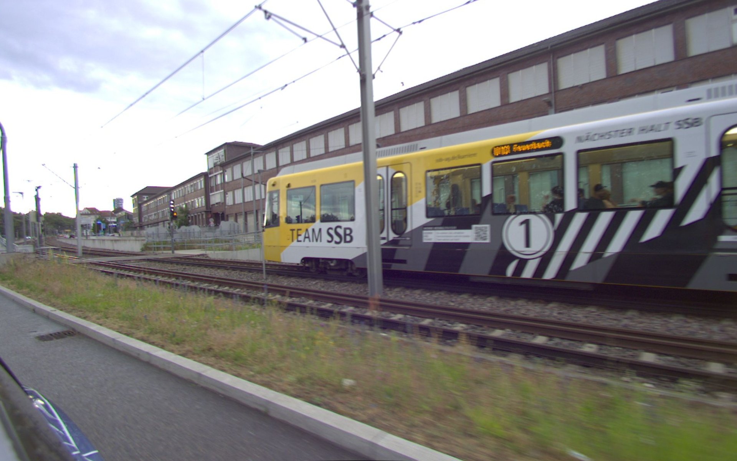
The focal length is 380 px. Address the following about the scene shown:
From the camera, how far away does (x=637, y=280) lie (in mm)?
6788

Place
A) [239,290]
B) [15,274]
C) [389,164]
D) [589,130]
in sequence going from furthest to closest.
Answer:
[15,274], [239,290], [389,164], [589,130]

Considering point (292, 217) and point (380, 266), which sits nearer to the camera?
point (380, 266)

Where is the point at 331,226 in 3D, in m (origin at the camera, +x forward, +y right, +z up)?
(11.66, -0.97, 0.08)

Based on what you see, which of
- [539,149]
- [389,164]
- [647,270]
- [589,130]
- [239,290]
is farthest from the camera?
[239,290]

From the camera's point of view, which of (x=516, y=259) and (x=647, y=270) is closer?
(x=647, y=270)

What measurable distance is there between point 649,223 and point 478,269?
325cm

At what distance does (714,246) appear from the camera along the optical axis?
6.08 m

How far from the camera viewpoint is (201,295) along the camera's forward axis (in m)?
10.6

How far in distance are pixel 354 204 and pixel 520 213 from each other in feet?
14.5

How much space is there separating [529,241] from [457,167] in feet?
7.59

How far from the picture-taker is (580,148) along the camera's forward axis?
730 cm

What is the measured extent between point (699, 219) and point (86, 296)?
1195 cm

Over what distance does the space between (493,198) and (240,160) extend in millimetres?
64990

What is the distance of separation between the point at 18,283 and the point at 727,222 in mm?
17522

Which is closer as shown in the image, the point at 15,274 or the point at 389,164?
the point at 389,164

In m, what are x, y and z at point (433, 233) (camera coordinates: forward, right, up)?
(9.35, 1.72, -0.10)

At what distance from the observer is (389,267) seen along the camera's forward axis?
1035cm

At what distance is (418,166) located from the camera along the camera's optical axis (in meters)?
9.66

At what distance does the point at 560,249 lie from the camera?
7.55m

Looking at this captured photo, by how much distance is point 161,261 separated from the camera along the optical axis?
78.4 feet

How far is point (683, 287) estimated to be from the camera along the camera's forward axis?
20.9 feet

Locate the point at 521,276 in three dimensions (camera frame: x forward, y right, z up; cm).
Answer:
(804, 333, -95)
